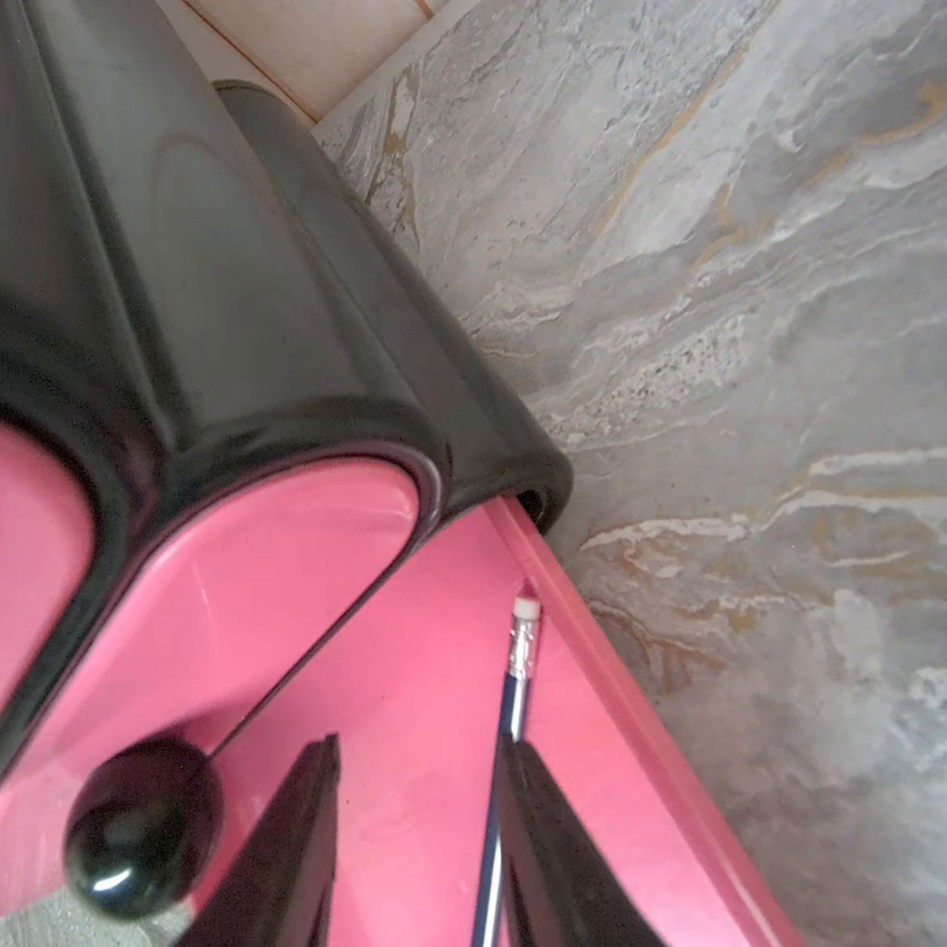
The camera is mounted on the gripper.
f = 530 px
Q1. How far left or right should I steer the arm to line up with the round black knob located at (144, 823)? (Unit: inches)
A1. Maybe 2.2 inches to the left.

